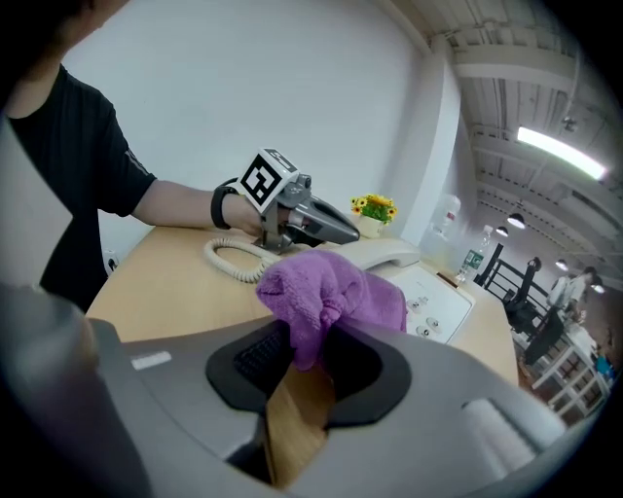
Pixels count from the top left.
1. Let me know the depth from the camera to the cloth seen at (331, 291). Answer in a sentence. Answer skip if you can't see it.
The camera is 10 centimeters from the cloth seen at (331, 291).
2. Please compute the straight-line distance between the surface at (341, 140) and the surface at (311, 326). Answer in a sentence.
I get 101 centimeters.
